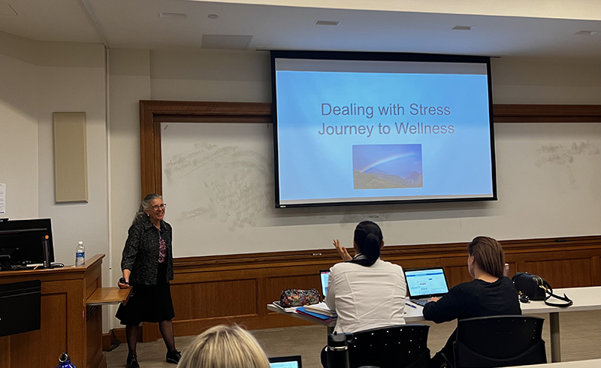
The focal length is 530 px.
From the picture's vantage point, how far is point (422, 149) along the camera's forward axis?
243 inches

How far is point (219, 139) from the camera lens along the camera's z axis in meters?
5.81

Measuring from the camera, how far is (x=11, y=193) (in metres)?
5.00

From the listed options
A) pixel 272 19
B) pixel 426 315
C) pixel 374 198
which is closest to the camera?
pixel 426 315

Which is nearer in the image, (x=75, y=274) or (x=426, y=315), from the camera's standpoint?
(x=426, y=315)

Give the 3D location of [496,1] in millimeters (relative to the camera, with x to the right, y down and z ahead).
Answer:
(1817, -1685, 4883)

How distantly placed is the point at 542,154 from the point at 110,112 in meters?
5.16

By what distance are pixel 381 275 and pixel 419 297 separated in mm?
1046

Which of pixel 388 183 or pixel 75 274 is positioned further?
pixel 388 183

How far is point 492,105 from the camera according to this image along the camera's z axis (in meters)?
6.33

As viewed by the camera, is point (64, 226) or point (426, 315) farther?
point (64, 226)

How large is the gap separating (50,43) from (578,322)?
249 inches

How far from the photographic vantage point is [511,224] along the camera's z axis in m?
6.50

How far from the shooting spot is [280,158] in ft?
19.0

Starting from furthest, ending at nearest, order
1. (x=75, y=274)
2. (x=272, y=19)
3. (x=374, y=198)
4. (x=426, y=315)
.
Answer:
1. (x=374, y=198)
2. (x=272, y=19)
3. (x=75, y=274)
4. (x=426, y=315)

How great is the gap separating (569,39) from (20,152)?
18.9 ft

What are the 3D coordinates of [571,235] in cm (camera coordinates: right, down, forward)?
(344, 65, 671)

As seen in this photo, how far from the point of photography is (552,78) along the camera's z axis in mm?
6723

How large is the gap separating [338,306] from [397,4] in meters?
2.95

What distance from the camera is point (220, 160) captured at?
579 centimetres

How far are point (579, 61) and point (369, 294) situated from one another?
5.48m

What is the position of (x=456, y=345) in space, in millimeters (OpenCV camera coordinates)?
(818, 846, 2770)

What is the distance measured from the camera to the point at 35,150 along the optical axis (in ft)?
17.2
